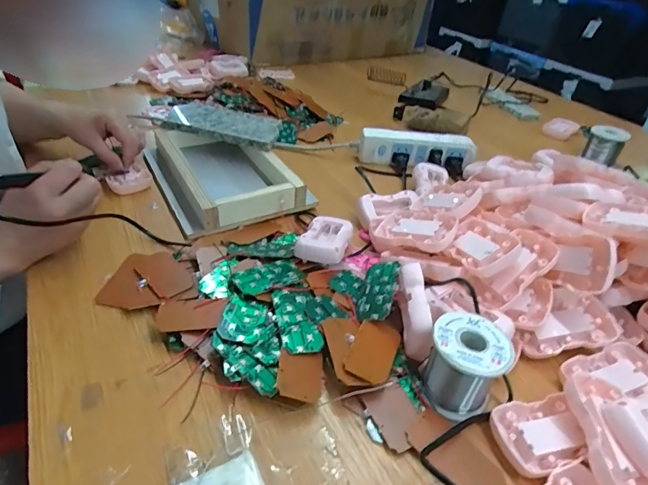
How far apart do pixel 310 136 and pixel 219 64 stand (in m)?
0.452

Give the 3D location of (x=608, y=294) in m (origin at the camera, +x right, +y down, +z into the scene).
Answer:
(0.294, 0.054, 0.440)

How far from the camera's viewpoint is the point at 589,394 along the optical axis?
13.22 inches

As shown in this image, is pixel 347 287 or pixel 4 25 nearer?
pixel 347 287

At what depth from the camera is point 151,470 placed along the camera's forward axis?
295 millimetres

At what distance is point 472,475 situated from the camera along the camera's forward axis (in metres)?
0.311

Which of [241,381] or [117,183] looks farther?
[117,183]

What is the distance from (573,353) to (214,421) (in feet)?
1.057

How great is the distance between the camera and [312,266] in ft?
1.509

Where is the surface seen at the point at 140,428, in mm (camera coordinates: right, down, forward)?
(-137, 139, 317)

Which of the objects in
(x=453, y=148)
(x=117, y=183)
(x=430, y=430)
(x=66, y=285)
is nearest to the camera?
(x=430, y=430)

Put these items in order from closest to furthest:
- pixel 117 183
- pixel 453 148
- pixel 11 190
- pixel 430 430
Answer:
pixel 430 430 → pixel 11 190 → pixel 117 183 → pixel 453 148

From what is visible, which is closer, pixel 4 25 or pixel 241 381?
pixel 241 381

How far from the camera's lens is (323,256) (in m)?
0.457

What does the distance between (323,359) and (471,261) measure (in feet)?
0.590

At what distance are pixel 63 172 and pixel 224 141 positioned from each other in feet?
0.903

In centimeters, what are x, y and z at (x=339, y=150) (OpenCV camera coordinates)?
(2.7, -15.8, 72.6)

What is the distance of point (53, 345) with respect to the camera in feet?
1.258

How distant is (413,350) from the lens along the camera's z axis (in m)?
0.375

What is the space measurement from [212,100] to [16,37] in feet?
1.037

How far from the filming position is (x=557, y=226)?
42.5cm

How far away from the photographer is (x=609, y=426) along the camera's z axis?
1.030 feet

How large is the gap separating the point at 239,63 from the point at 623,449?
1079 mm
